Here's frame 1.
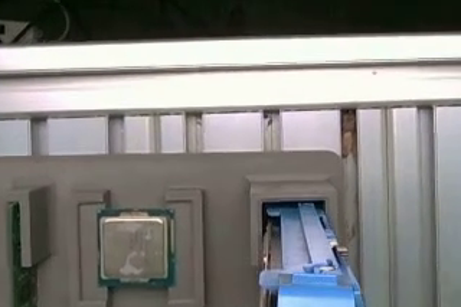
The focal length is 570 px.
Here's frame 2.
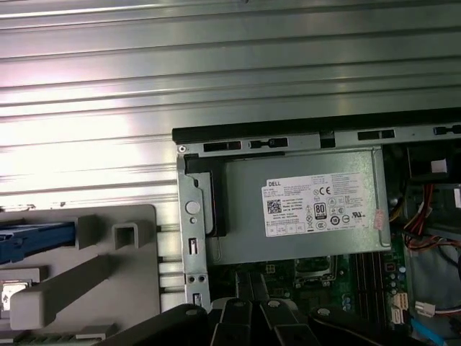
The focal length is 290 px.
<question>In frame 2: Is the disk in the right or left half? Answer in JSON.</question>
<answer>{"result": "left"}</answer>
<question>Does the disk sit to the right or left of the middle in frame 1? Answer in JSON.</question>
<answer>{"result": "right"}</answer>
